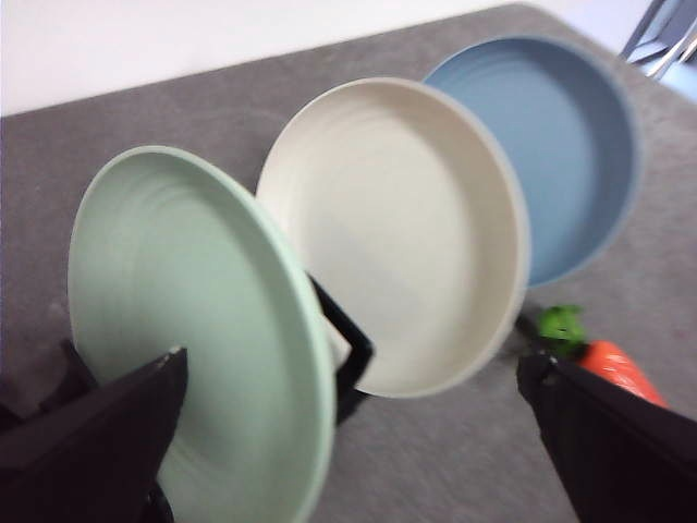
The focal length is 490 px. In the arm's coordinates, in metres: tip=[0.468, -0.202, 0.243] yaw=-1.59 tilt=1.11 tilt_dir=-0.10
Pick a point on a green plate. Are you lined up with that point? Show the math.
Green plate: at (180, 262)
Going straight down, the gripper lands at: (323, 474)
Gap right in the image ≈ -0.081 m
Gap up in the image ≈ 0.110 m
Image right, in the arm's axes = (cos(yaw), sin(yaw)) = (cos(-1.59), sin(-1.59)) = (-0.019, -1.000)
Image up, in the arm's axes = (-sin(yaw), cos(yaw)) = (1.000, -0.019)
Move = gap right × image right + gap up × image up = -0.081 × (-0.019, -1.000) + 0.110 × (1.000, -0.019) = (0.112, 0.079) m
Target = tip + move = (0.468, -0.202) + (0.112, 0.079) = (0.580, -0.123) m
Distance to move = √(0.112² + 0.079²) = 0.137 m
Lined up (within 0.02 m)? 0.137 ≥ 0.02, so no
